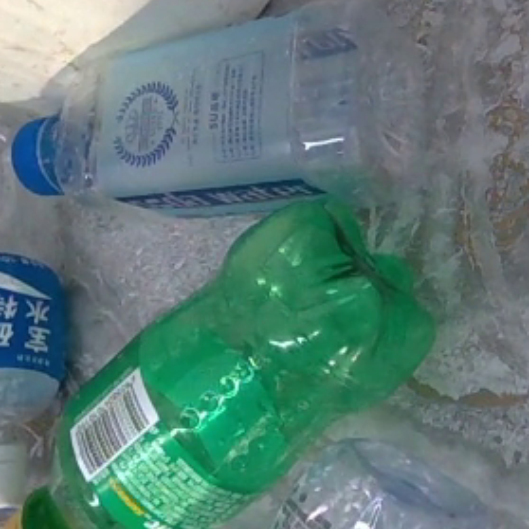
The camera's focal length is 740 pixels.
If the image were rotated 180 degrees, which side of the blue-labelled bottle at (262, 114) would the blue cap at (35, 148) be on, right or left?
right

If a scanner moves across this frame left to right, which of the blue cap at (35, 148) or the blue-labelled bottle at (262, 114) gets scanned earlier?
the blue cap

